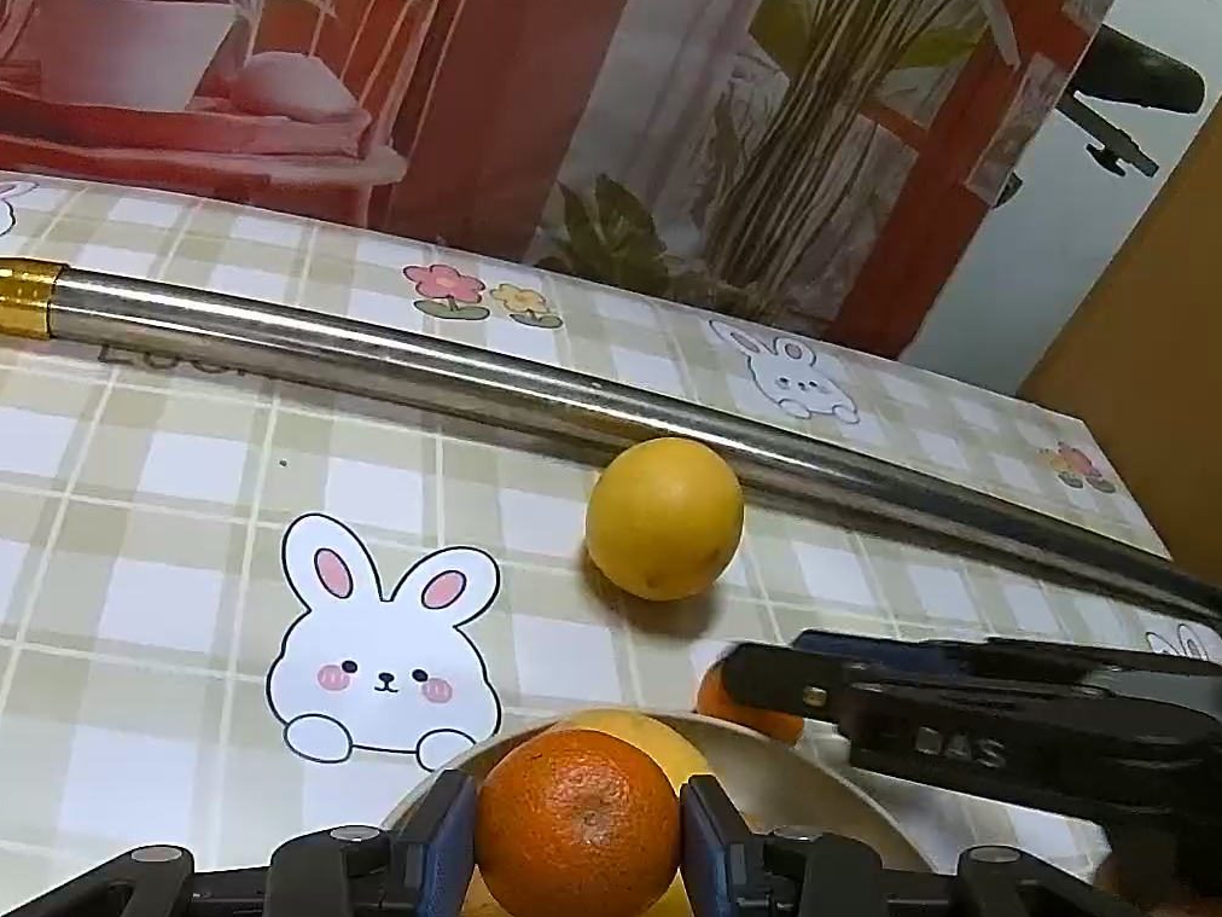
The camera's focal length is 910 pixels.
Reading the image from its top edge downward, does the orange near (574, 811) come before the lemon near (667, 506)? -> no
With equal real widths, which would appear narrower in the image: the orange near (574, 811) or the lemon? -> the lemon
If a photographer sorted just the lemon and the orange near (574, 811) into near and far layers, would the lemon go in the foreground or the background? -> the background
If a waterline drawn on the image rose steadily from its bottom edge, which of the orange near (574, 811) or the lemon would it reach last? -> the lemon
